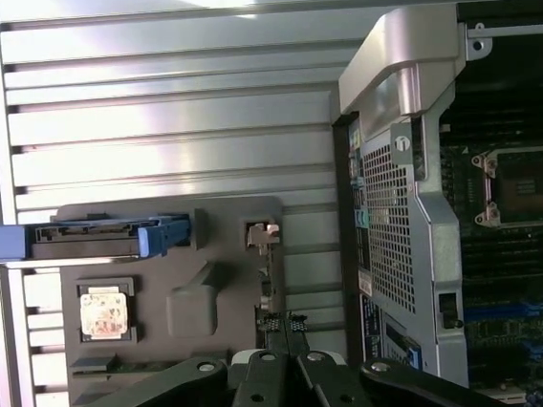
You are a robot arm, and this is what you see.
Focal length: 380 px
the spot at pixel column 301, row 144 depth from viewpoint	37 cm
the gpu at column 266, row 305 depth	30 cm
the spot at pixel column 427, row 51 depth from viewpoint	21 cm
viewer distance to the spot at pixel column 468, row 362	36 cm
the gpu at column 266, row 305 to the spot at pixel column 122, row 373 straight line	15 cm
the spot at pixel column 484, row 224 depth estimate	36 cm
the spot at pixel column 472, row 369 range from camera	36 cm
